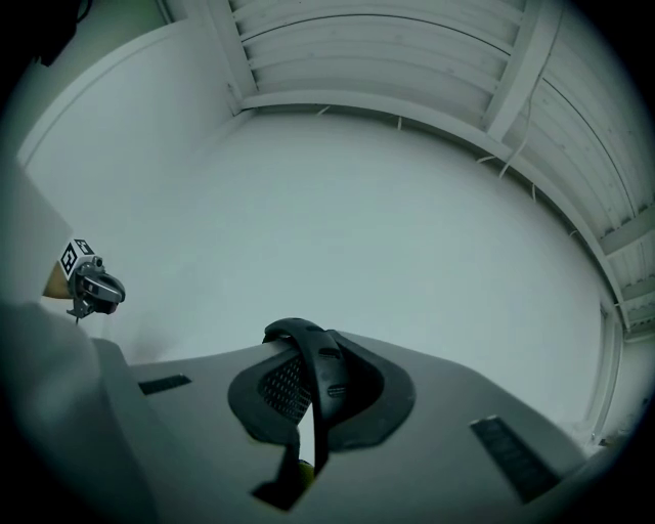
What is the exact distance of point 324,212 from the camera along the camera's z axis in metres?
0.59

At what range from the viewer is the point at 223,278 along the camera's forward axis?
0.52 metres

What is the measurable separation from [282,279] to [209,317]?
0.33 meters

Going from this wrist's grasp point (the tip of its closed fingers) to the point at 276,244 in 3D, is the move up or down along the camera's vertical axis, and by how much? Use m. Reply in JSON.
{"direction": "up", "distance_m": 0.110}

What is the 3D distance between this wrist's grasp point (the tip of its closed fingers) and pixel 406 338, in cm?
44.3

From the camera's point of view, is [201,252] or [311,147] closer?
[201,252]

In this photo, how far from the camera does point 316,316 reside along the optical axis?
0.46 metres

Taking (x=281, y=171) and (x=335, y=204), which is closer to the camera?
(x=335, y=204)

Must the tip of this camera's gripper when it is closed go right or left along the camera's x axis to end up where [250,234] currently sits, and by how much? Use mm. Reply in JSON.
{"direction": "left", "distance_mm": 309}

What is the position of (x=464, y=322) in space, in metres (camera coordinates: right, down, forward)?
(0.466, 0.220, 0.413)

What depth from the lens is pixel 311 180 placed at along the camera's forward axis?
0.65 m

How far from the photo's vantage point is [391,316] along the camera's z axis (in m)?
0.45

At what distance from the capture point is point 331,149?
28.67 inches

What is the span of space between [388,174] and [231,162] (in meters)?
0.91

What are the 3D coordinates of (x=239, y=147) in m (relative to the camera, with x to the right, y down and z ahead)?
(-0.598, -0.749, 0.823)

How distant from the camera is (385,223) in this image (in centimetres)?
55.7

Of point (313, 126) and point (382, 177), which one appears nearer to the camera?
point (382, 177)

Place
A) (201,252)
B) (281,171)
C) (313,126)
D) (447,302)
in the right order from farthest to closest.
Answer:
(313,126) → (281,171) → (201,252) → (447,302)

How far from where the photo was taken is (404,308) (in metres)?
0.45

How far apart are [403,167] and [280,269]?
741 millimetres

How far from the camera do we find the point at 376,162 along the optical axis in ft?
2.23

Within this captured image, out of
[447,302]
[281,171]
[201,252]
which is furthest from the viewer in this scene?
[281,171]

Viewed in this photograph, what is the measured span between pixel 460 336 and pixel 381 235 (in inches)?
17.80

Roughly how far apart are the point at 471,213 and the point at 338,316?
746 millimetres

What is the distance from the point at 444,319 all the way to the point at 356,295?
1.029ft

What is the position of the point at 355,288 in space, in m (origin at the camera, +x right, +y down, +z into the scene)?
(0.084, 0.092, 0.485)

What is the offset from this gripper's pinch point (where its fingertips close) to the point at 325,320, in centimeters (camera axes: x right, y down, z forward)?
(-0.3, 13.6, 35.0)
